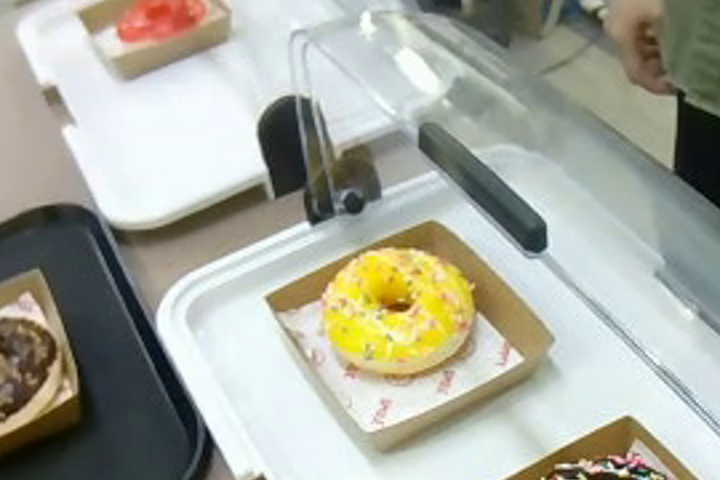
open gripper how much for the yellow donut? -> 9.0 cm
